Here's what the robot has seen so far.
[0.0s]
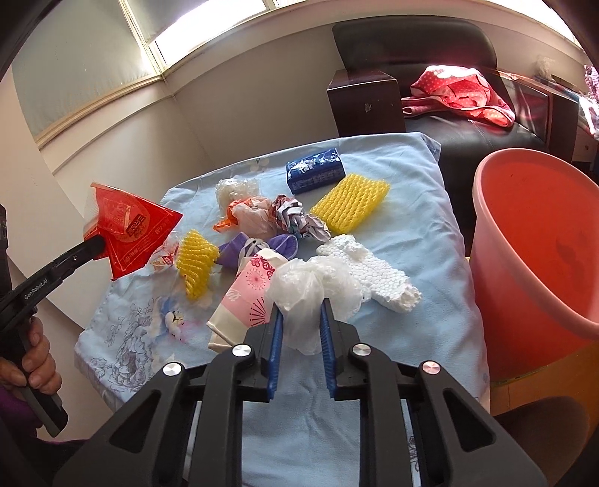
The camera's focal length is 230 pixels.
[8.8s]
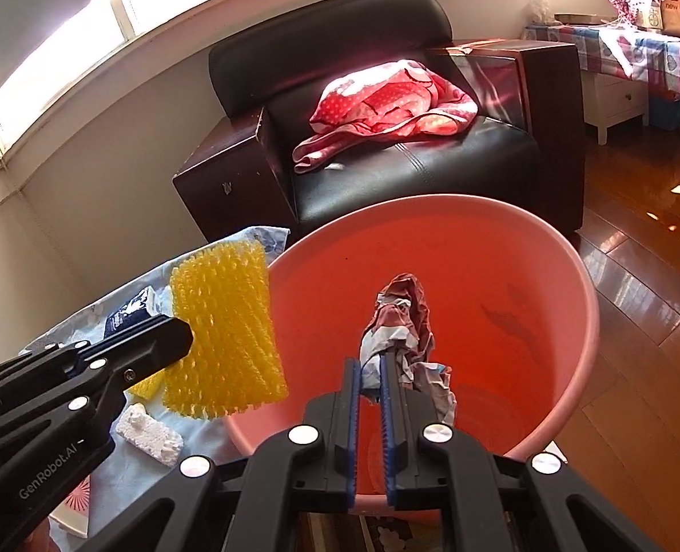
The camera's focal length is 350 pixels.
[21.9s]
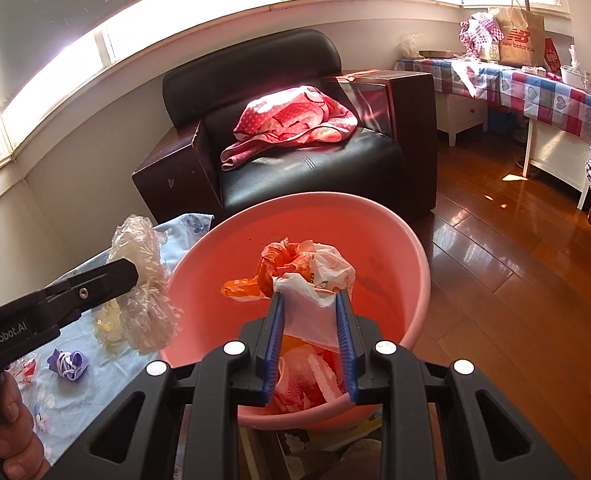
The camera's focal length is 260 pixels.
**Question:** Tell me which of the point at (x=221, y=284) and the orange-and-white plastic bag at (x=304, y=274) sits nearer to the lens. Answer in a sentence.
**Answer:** Between the orange-and-white plastic bag at (x=304, y=274) and the point at (x=221, y=284), the nearer to the camera turns out to be the orange-and-white plastic bag at (x=304, y=274).

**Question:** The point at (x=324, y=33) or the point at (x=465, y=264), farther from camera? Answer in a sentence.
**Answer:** Checking the point at (x=324, y=33) against the point at (x=465, y=264), the farther from the camera turns out to be the point at (x=324, y=33).

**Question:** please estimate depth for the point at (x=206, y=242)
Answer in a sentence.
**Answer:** Measured from the camera, the point at (x=206, y=242) is 266 millimetres away.

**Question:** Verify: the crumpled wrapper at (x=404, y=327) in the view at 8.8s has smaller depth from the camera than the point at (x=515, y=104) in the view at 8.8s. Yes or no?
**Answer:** yes

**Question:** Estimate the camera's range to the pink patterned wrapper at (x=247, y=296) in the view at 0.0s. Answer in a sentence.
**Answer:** The pink patterned wrapper at (x=247, y=296) in the view at 0.0s has a depth from the camera of 160 millimetres.

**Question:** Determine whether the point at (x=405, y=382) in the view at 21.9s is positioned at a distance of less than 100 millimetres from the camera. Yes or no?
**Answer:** yes

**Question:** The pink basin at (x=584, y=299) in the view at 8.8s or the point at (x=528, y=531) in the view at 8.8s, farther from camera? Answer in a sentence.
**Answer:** Between the pink basin at (x=584, y=299) in the view at 8.8s and the point at (x=528, y=531) in the view at 8.8s, the one lying at greater depth is the pink basin at (x=584, y=299) in the view at 8.8s.

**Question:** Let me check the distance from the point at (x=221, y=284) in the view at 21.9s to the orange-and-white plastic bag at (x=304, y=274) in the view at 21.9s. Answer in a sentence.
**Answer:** distance from the point at (x=221, y=284) in the view at 21.9s to the orange-and-white plastic bag at (x=304, y=274) in the view at 21.9s is roughly 173 millimetres

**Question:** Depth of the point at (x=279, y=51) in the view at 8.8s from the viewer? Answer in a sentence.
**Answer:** The estimated depth of the point at (x=279, y=51) in the view at 8.8s from the camera is 935 millimetres.

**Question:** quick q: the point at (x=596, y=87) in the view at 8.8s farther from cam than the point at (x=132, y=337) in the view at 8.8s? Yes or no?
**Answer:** yes

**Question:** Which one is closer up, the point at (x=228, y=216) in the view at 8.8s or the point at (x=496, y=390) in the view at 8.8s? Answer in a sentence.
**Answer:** Comparing the point at (x=228, y=216) in the view at 8.8s with the point at (x=496, y=390) in the view at 8.8s, the nearer to the camera is the point at (x=496, y=390) in the view at 8.8s.

